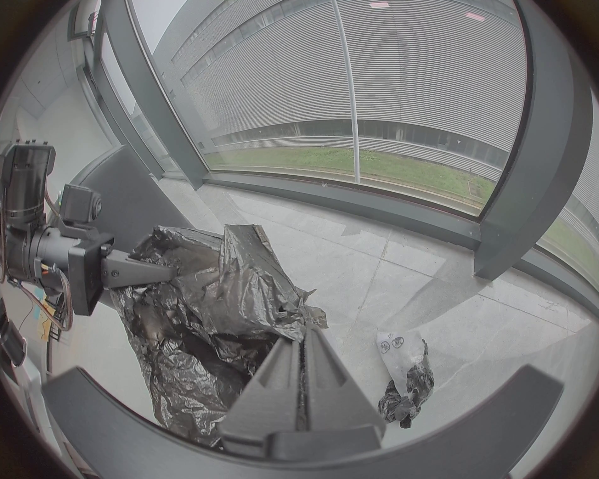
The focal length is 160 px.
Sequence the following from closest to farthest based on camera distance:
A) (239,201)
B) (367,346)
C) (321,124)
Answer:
1. (367,346)
2. (321,124)
3. (239,201)

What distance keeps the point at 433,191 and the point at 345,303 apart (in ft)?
1.32

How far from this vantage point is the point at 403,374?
0.20 meters

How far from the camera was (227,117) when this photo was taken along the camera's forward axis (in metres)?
0.57

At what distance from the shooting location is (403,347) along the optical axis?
0.727ft

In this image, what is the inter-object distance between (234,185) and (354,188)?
0.62 meters

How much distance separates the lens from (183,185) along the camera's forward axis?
1.19m

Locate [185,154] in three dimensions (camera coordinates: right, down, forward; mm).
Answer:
(-729, -540, 839)

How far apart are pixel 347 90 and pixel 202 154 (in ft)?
3.17

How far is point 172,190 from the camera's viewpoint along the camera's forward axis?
1.23 meters

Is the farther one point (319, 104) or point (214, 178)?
point (214, 178)

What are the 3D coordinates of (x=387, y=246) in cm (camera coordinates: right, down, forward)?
(24.5, 1.9, 42.1)

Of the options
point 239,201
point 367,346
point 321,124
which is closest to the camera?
point 367,346

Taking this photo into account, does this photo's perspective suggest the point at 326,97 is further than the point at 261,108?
No

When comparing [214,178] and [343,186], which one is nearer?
[343,186]

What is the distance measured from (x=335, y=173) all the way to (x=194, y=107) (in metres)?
0.79

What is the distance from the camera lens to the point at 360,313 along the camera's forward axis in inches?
13.35

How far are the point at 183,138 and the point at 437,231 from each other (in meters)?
1.33

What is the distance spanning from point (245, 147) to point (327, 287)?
688 millimetres

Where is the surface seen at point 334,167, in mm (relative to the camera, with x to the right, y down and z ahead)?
(118, -244, 526)

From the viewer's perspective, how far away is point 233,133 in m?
0.64

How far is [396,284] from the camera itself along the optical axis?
354 millimetres

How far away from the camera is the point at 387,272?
0.38 meters
